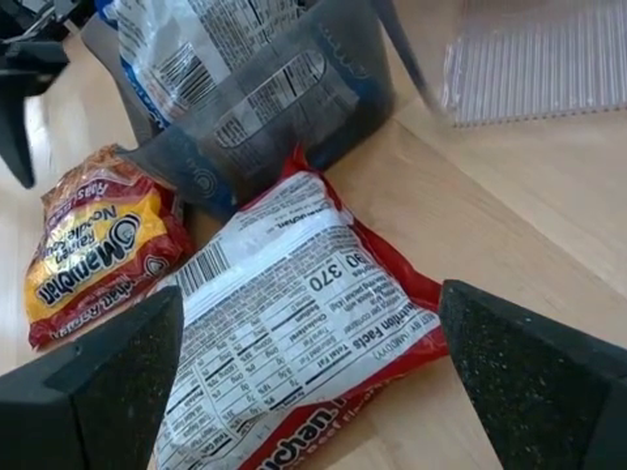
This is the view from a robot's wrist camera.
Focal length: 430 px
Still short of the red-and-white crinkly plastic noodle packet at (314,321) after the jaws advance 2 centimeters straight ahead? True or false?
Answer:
true
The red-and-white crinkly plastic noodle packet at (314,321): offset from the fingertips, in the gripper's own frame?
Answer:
0.4 centimeters right, 2.7 centimeters down, 3.6 centimeters forward
